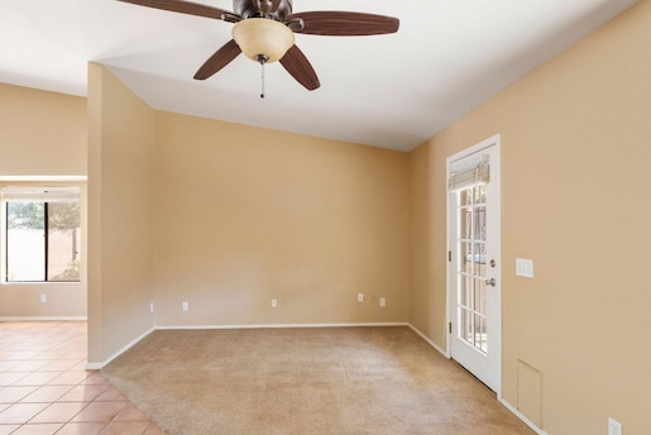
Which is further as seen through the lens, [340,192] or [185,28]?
[340,192]

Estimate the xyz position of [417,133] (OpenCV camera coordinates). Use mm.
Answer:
(1068, -981, 4449)

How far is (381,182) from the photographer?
5.35m

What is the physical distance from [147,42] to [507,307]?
360cm

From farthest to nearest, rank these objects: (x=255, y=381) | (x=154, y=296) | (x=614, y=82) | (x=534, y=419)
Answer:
1. (x=154, y=296)
2. (x=255, y=381)
3. (x=534, y=419)
4. (x=614, y=82)

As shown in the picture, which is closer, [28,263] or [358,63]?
[358,63]

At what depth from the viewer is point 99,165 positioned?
11.4ft

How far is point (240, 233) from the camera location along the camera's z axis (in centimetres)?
503

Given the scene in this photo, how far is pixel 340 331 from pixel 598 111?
3.73m

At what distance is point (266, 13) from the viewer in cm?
167

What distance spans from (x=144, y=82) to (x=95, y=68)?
1.64 ft

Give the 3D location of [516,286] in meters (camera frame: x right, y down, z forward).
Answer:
(1.39, 0.51, 2.79)

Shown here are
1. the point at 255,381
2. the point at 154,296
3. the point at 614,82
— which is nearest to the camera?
the point at 614,82

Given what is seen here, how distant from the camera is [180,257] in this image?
488cm

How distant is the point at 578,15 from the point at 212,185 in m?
4.16

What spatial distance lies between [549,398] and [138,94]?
4.89 meters

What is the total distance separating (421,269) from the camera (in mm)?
4827

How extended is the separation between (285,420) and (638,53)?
2908 mm

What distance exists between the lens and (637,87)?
1.87 metres

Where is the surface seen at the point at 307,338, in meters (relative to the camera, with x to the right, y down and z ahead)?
(-0.24, 1.52, 4.55)

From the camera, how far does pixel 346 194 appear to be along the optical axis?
5267 millimetres

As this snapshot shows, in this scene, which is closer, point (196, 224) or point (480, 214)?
point (480, 214)

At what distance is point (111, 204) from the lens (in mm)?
3682
